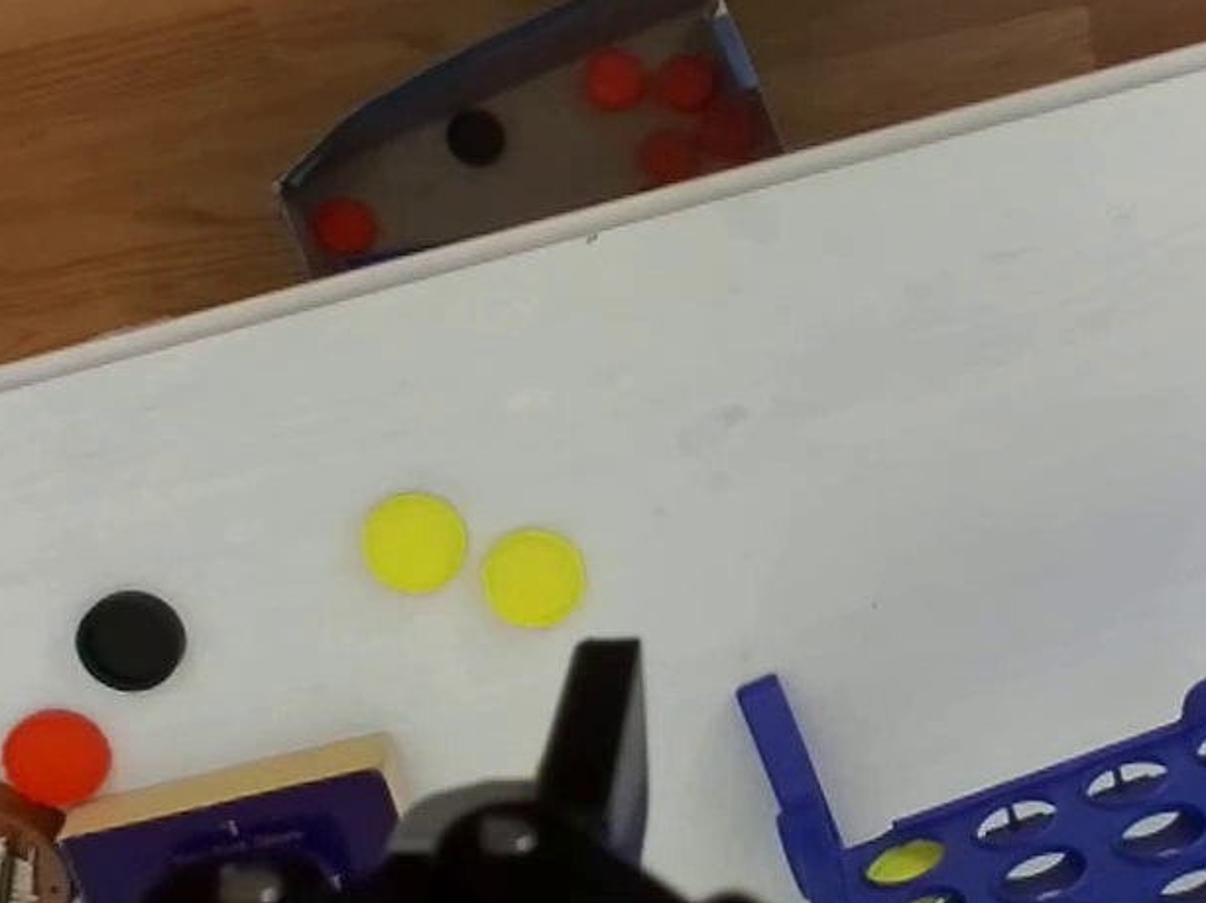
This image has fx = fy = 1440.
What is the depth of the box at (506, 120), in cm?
80.0
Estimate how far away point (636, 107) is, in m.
0.82
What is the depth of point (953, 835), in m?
0.42
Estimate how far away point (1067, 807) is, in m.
0.41
